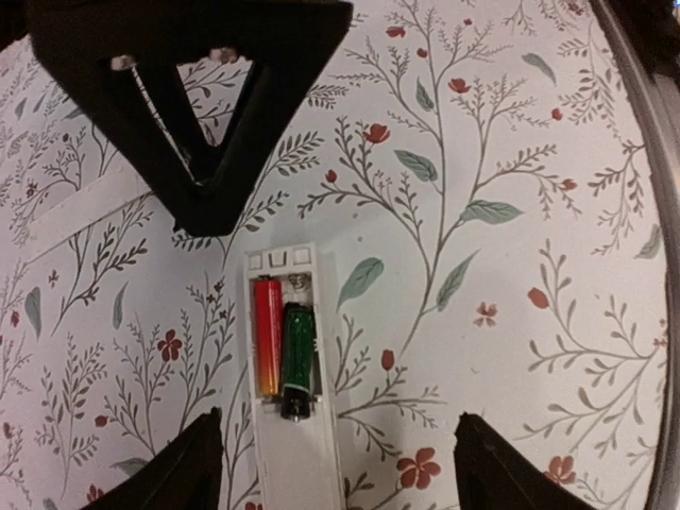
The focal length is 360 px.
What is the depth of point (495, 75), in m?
0.175
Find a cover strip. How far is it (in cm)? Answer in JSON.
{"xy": [85, 213], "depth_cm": 18.3}
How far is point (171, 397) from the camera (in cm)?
14.6
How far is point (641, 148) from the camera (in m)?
0.152
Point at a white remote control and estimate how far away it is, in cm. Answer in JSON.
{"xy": [289, 436], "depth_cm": 11.5}
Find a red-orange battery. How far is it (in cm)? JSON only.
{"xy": [268, 335], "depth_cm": 12.8}
